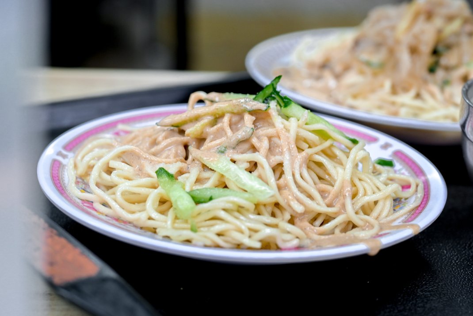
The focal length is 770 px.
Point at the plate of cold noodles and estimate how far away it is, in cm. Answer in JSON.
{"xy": [242, 180], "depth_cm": 40.2}
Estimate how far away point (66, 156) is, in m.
0.455
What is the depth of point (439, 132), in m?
0.525
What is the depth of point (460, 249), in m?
0.426
